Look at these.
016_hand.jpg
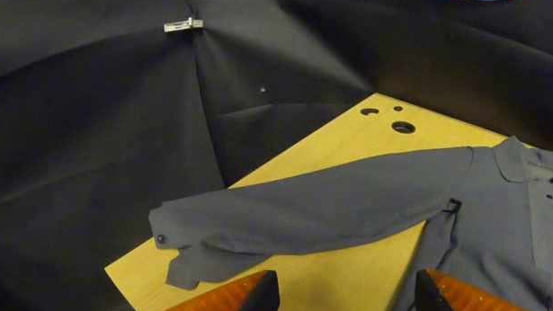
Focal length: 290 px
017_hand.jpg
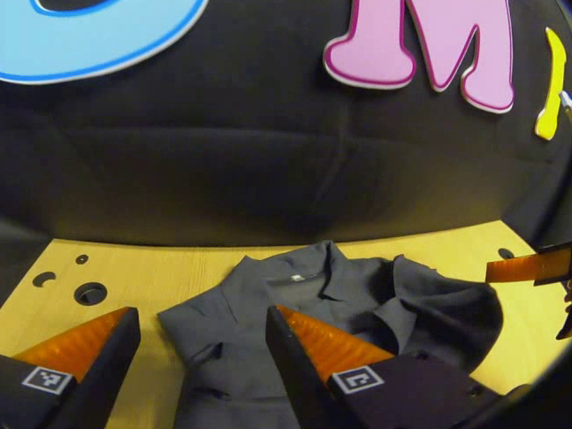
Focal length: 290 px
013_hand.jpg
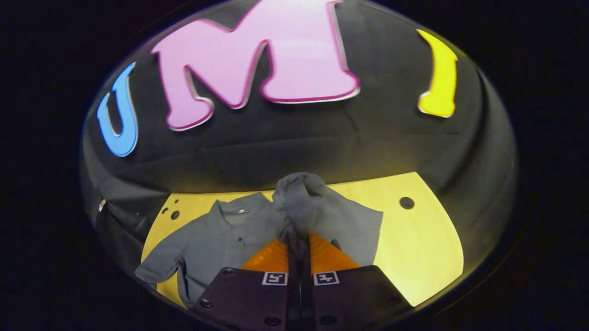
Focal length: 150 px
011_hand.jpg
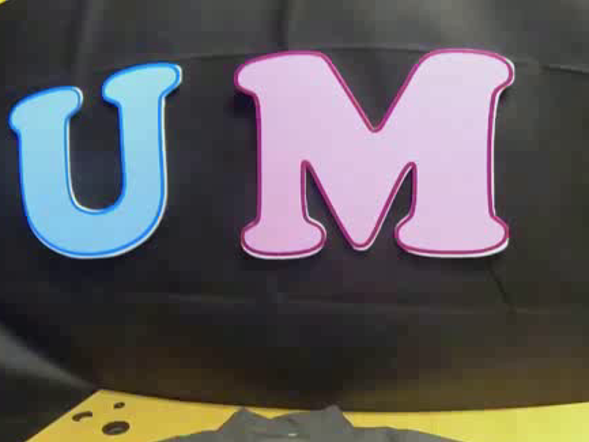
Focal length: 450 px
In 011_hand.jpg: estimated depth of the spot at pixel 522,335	56.4 cm
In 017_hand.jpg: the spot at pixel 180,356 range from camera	27.1 cm
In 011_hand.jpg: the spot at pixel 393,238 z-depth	56.5 cm
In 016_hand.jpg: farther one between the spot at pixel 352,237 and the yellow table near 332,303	The spot at pixel 352,237
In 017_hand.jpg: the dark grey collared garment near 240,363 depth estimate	27.1 cm
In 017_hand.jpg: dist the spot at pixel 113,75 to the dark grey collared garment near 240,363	36.3 cm
